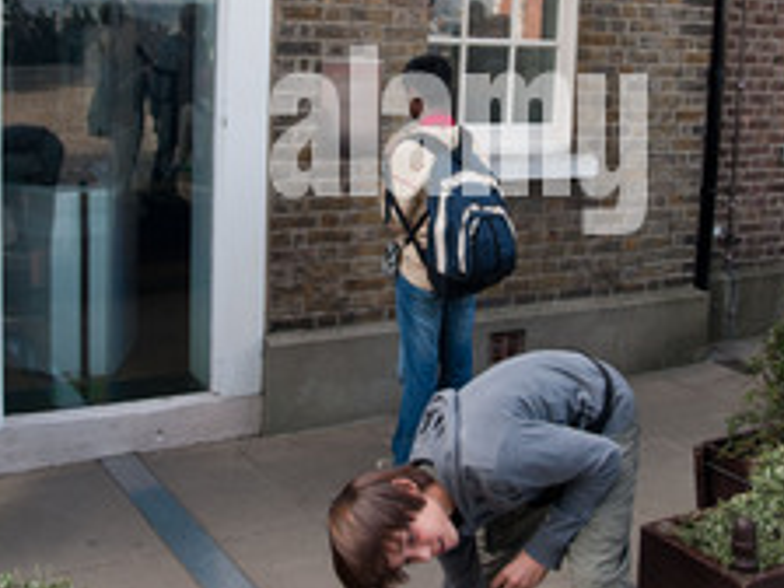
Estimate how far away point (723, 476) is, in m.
5.006
